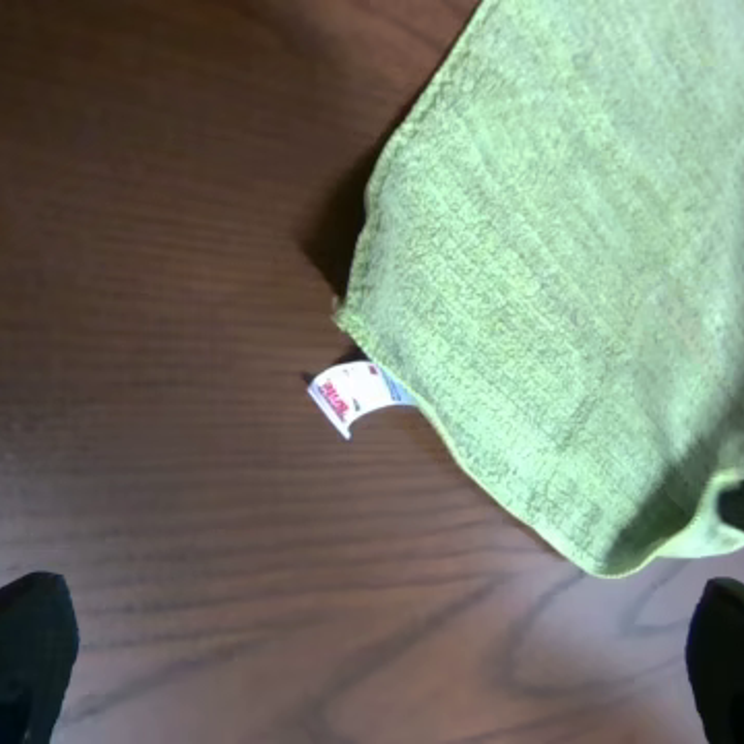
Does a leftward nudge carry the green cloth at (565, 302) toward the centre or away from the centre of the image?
toward the centre
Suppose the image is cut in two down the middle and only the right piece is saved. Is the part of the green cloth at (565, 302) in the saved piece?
yes
